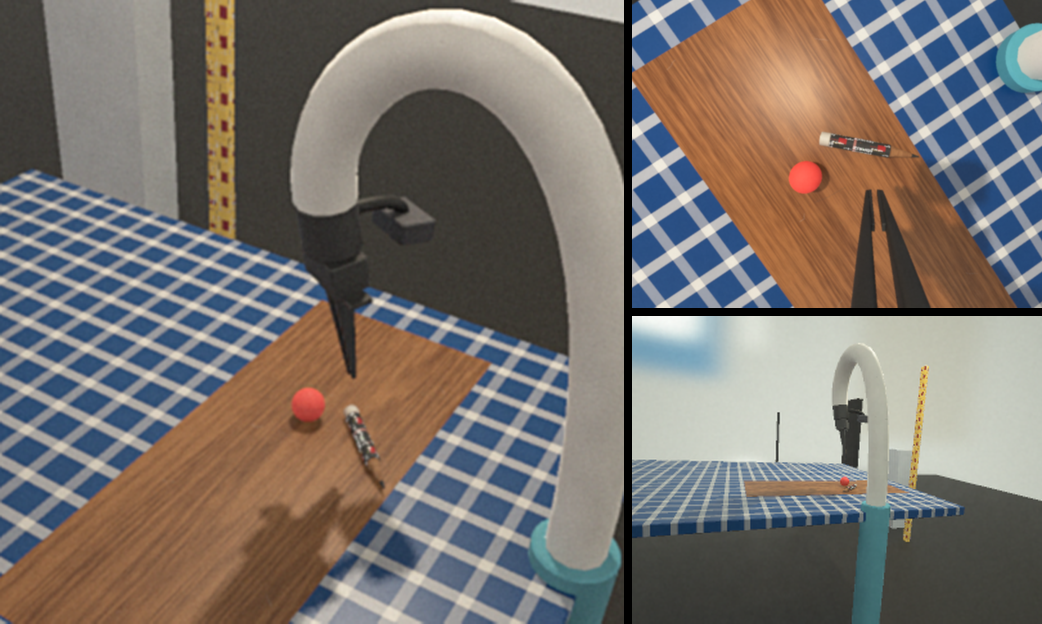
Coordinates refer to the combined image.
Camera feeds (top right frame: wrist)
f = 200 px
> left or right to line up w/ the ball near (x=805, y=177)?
left
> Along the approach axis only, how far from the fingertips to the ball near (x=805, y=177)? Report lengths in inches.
2.8
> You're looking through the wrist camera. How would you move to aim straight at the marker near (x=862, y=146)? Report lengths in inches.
left: 0.4, then up: 0.3
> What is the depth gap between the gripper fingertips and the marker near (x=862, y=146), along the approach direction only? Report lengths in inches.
4.0
